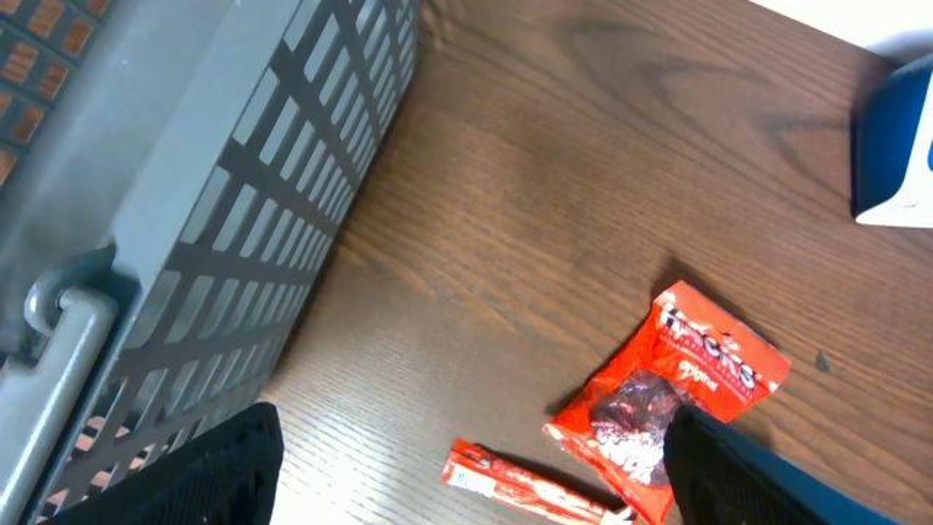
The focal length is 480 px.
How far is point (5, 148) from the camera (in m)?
0.337
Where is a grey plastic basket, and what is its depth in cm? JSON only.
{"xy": [193, 166], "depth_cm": 11.9}
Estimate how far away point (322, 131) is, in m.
0.220
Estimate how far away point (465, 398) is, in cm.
37.2
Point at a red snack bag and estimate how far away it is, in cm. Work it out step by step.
Pixel: (694, 359)
Opposite edges: (602, 476), (735, 320)
Size in pixels = sqrt((735 - 602)**2 + (476 - 320)**2) = 205 px
Actual size ~ 15.4 cm
Depth = focal length * actual size / size in pixels = 480 * 15.4 / 205 = 36.1 cm
